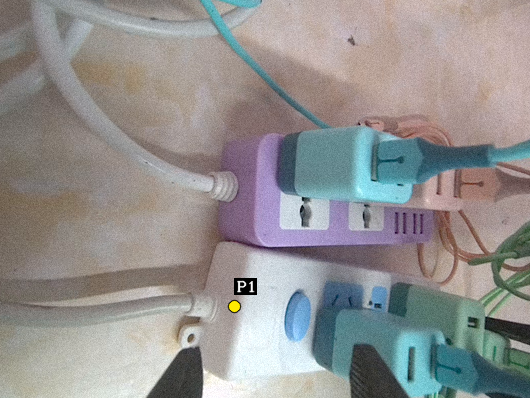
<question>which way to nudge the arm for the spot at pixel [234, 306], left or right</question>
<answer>Left.</answer>
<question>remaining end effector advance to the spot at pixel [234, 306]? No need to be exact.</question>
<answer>44 millimetres.</answer>
